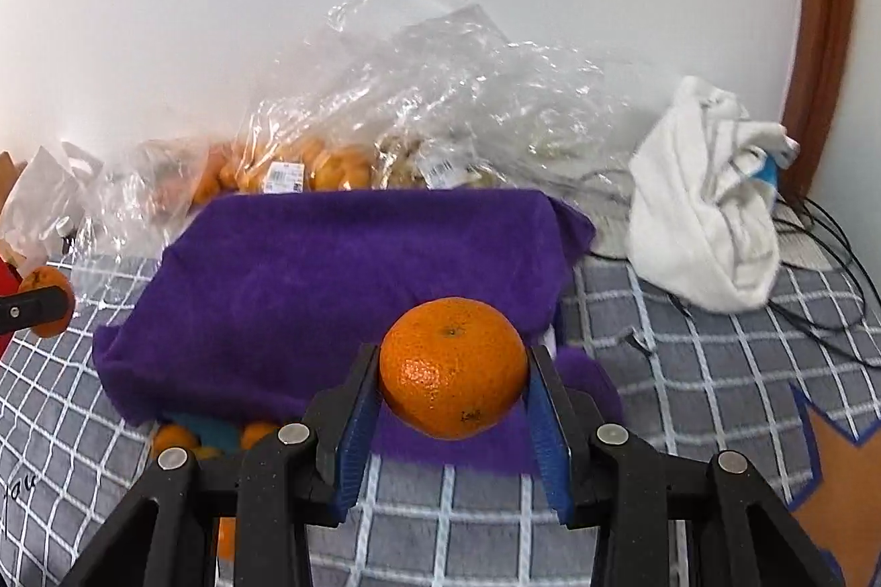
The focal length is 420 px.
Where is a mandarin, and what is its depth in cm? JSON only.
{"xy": [452, 375], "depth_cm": 9.8}
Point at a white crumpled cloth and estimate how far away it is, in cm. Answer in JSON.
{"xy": [707, 210], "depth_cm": 24.9}
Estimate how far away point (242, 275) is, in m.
0.33
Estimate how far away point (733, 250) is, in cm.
24.0
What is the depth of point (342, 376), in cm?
25.6
